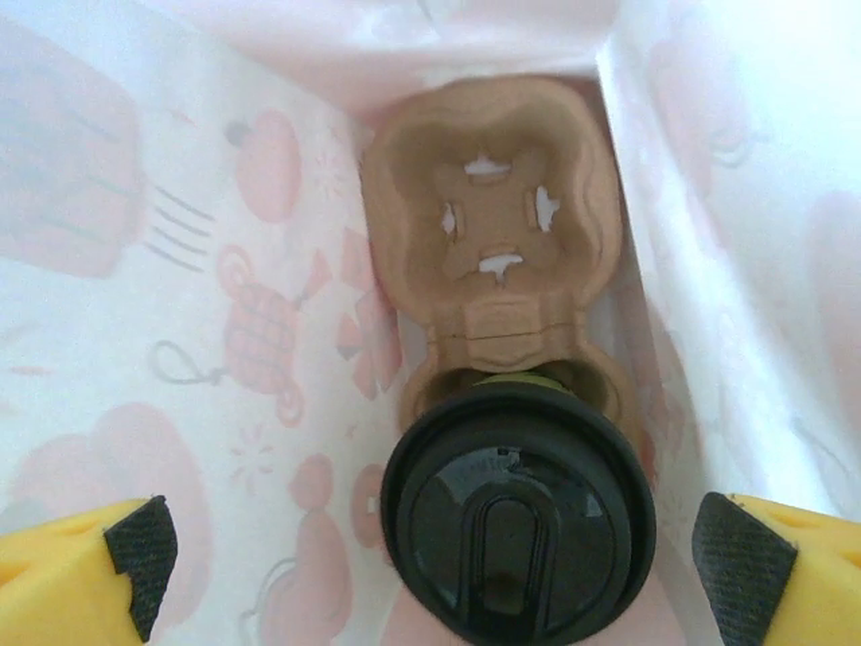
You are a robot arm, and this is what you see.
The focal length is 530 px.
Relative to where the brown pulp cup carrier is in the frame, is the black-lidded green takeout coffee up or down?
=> down
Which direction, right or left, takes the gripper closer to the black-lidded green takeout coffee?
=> right
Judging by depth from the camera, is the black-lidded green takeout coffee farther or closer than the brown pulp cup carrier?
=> closer
